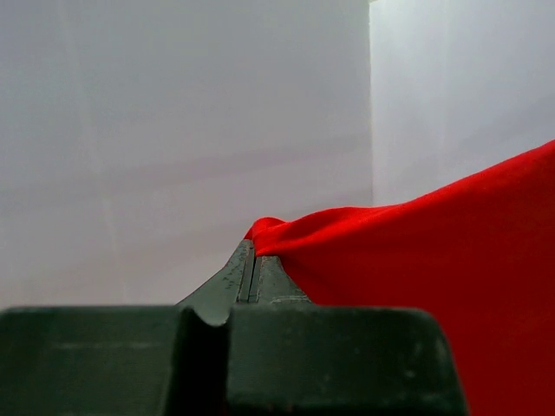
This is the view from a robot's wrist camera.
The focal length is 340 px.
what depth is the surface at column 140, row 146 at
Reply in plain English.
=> The distance between the lens and the surface at column 140, row 146 is 30.0 in.
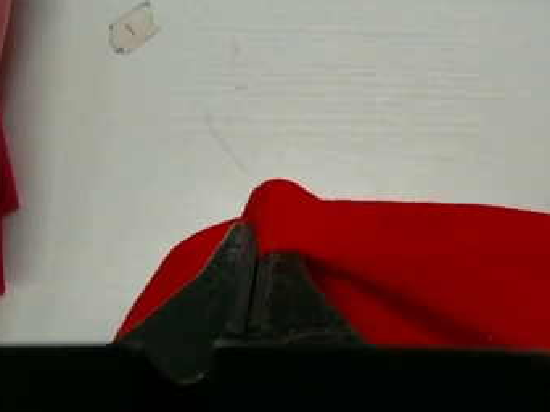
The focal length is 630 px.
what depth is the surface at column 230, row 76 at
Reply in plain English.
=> The distance between the lens and the surface at column 230, row 76 is 12.9 in.
